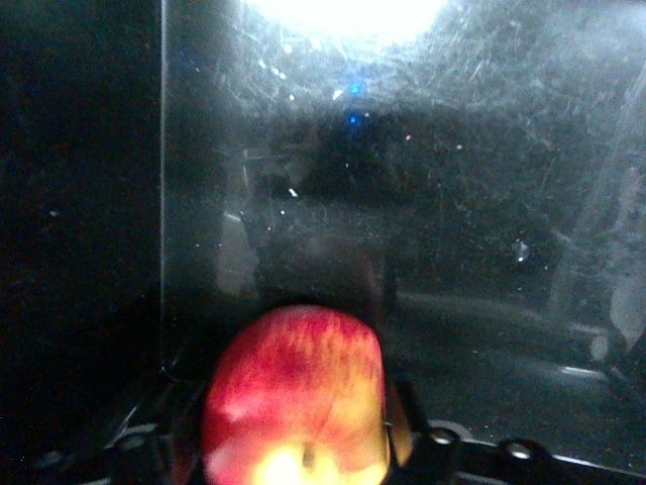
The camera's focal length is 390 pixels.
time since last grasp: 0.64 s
Looking at this photo, what's the depth of point 355,221? (in cm) Digits only.

16

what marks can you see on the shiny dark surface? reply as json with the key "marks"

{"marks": ["scratches", "small white specks"]}

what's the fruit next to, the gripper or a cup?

the gripper

If you stretched a string from point 138,35 straight to the apple at 297,399, how long would it be? (in cm) Digits only.

13

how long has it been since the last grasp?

0.64 s

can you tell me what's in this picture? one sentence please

a red and yellow apple sits at the bottom of the view, by the gripper, with a shiny, scratched black surface behind it.

Tell me how far into the scene point 46,241 sits, measured from the camera. (in cm) Digits only.

11

please estimate depth for the apple at 297,399
(in cm) Digits only.

12

